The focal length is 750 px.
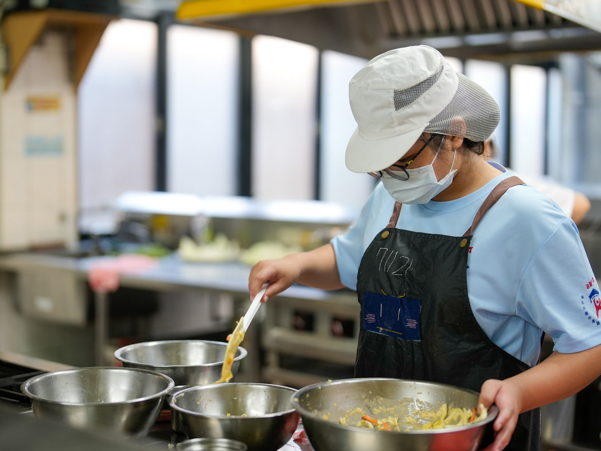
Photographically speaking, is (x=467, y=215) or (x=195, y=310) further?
(x=195, y=310)

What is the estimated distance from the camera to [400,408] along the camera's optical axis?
143 centimetres

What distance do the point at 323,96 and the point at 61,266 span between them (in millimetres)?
3226

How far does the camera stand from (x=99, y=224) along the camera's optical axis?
4.81m

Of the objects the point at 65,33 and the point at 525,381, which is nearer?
the point at 525,381

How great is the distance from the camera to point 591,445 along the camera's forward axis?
9.66 feet

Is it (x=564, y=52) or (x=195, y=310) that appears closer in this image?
(x=564, y=52)

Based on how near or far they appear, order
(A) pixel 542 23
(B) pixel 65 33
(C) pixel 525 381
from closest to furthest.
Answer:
(C) pixel 525 381, (A) pixel 542 23, (B) pixel 65 33

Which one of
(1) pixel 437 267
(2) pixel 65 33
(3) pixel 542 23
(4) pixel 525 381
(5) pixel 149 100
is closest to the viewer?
(4) pixel 525 381

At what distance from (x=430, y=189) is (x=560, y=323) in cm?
37

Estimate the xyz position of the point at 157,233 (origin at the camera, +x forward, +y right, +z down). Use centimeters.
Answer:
(468, -90, 5)

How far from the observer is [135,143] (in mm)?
5179

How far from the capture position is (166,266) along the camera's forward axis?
160 inches

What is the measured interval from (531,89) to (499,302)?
26.6 feet

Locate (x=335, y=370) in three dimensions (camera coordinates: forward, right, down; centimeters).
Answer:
(338, 16, 65)

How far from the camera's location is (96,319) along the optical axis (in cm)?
386

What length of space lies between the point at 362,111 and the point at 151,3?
3565mm

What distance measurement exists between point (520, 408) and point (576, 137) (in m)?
6.43

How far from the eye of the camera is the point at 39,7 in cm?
388

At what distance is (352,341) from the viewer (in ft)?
10.3

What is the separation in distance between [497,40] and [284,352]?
5.33 ft

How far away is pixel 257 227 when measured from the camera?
446cm

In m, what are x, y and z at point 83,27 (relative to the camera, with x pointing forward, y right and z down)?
(4.36, -1.28, -1.16)
